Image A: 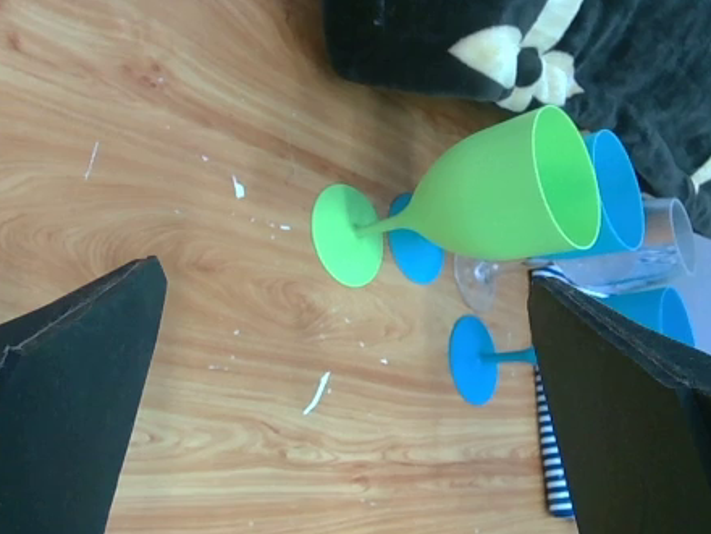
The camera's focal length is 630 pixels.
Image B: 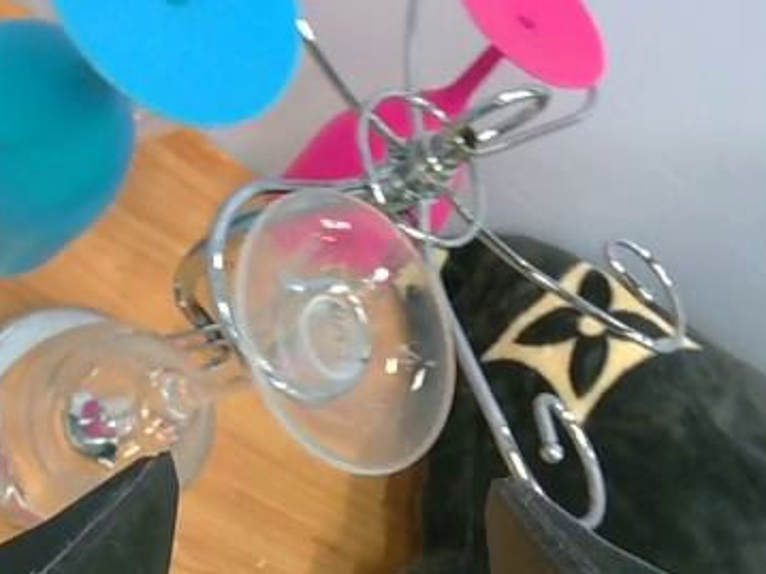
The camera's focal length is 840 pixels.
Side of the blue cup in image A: right.
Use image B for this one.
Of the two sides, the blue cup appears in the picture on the left.
